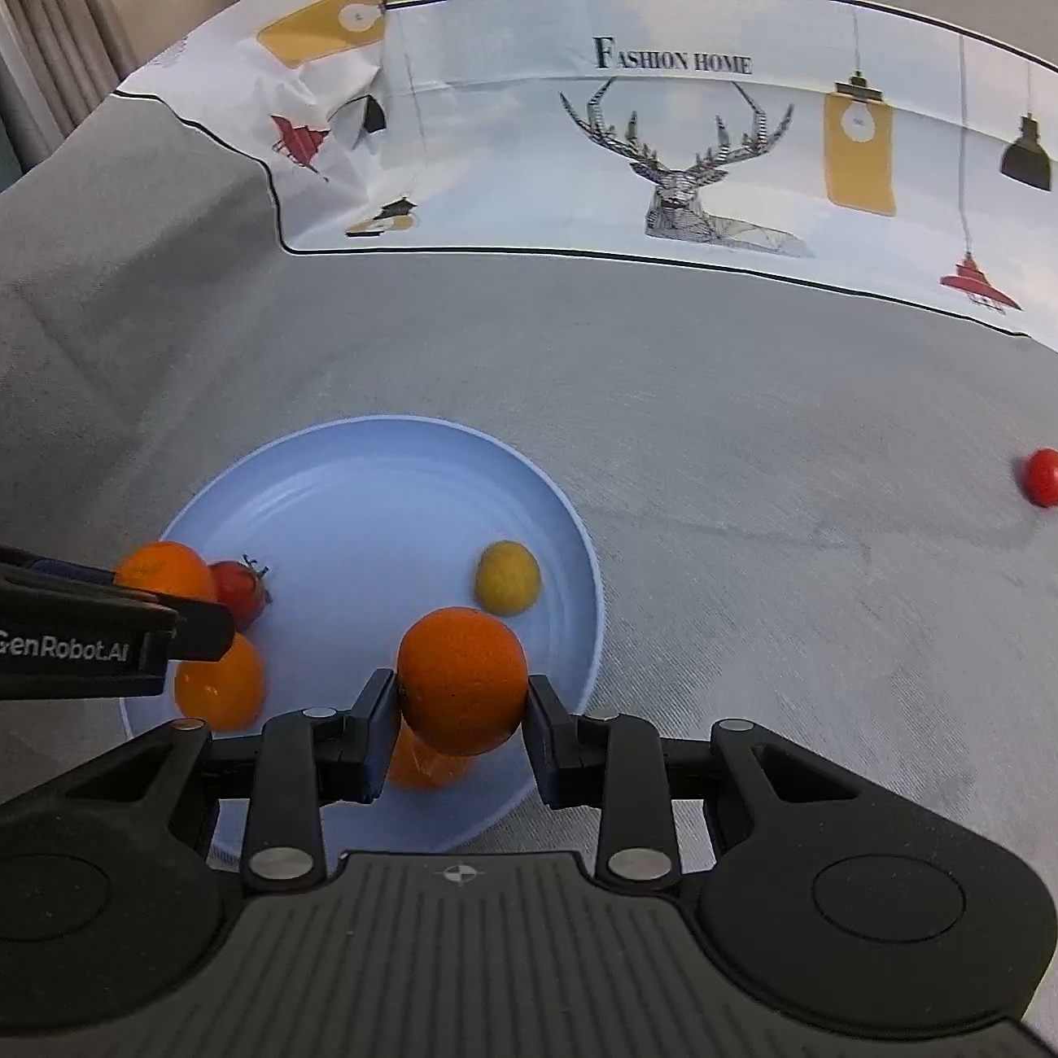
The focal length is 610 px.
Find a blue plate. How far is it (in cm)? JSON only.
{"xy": [387, 456], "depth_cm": 27.5}
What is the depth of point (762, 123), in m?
0.354
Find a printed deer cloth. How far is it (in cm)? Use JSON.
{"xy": [713, 147], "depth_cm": 38.5}
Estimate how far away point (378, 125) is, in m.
0.458
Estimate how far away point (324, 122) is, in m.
0.411
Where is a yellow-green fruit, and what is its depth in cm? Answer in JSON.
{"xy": [507, 579], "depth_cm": 22.3}
